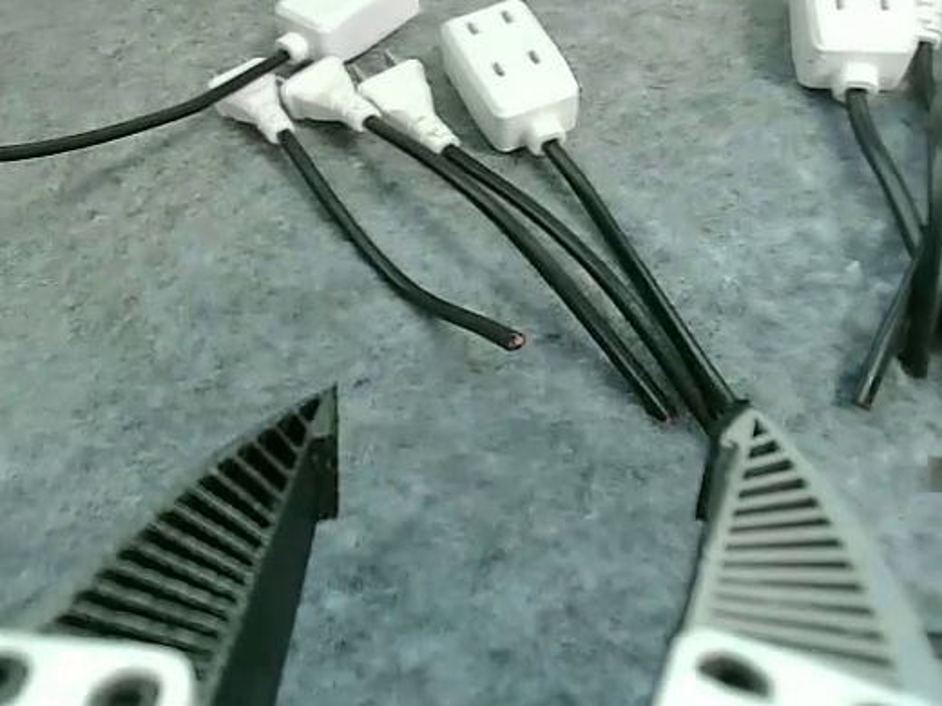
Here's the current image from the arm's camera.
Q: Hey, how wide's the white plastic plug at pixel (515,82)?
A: 1.3 inches
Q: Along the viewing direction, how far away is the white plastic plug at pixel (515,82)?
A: 9.8 inches
